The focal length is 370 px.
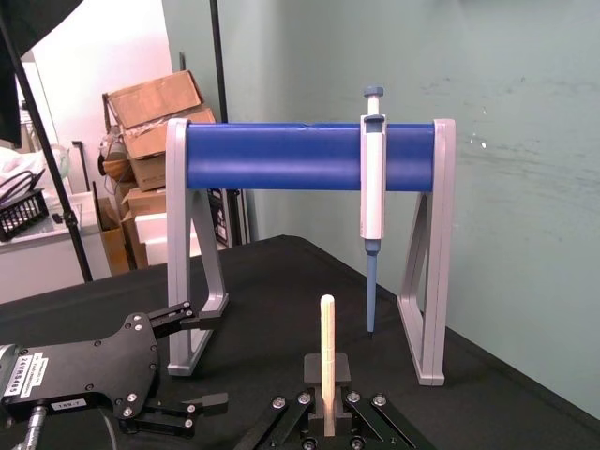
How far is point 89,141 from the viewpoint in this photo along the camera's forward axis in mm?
2210

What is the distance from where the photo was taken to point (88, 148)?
7.268 feet

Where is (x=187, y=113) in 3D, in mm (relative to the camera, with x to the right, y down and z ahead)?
(-503, -510, 1601)

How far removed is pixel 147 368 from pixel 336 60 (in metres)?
0.92

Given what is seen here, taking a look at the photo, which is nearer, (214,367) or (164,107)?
(214,367)

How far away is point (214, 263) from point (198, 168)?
0.557 ft

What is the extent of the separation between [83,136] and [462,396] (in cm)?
244.7

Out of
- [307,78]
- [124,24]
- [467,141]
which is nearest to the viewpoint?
[467,141]

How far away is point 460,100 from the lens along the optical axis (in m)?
0.70

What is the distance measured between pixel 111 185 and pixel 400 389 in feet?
7.18

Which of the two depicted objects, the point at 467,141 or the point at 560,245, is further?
the point at 467,141

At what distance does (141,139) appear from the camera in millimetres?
1516

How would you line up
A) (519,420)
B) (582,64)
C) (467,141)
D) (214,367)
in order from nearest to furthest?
(519,420), (214,367), (582,64), (467,141)

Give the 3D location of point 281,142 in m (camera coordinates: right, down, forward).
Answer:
(-0.023, -0.091, 0.382)

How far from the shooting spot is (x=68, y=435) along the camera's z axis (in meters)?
0.36

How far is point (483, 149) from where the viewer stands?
2.247 ft

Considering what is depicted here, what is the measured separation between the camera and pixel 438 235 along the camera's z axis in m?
0.38

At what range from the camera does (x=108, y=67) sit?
2.15 metres

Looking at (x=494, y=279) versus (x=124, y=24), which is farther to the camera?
(x=124, y=24)

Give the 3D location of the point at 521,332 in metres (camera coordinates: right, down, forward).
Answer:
(0.420, 0.195, 0.705)

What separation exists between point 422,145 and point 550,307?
0.47 m

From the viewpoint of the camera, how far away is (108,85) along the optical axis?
2.17 m

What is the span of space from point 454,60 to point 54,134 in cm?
224.5
